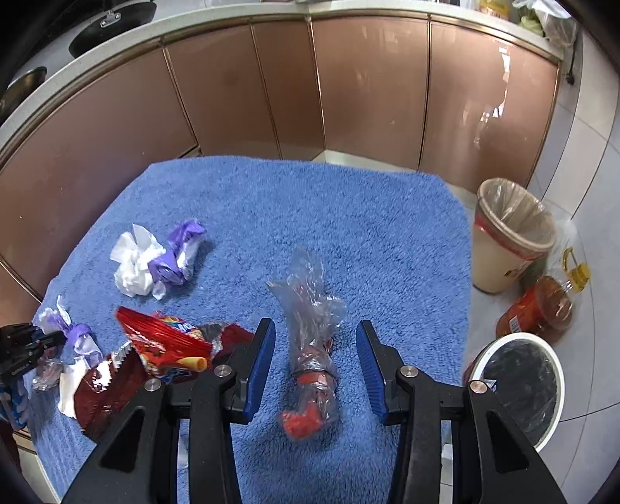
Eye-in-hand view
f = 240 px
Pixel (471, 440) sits 0.044 m from the camera.
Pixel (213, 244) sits 0.226 m from the camera.
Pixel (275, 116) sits 0.708 m from the camera.
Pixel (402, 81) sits 0.616 m from the camera.
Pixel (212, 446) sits 0.042 m from the camera.
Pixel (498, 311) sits 0.580 m from the camera.
